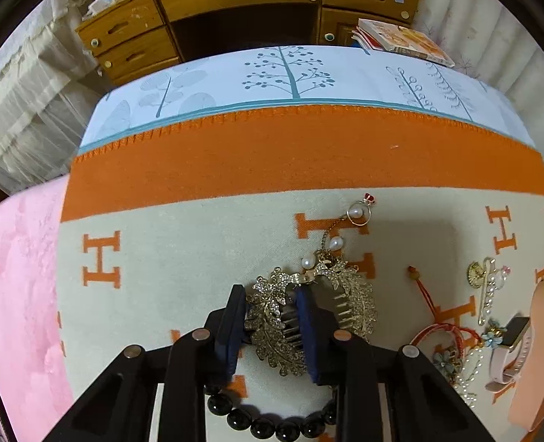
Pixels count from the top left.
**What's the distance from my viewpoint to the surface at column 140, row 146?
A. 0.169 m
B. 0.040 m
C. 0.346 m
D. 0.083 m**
A

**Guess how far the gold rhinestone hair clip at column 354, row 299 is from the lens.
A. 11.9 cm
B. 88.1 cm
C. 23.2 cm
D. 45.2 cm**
A

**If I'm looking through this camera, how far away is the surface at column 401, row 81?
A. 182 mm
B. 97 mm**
A

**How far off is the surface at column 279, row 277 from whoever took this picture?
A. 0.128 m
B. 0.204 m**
A

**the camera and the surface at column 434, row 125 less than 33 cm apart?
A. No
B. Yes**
B

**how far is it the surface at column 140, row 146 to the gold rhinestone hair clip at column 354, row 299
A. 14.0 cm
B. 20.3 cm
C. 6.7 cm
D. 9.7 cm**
B

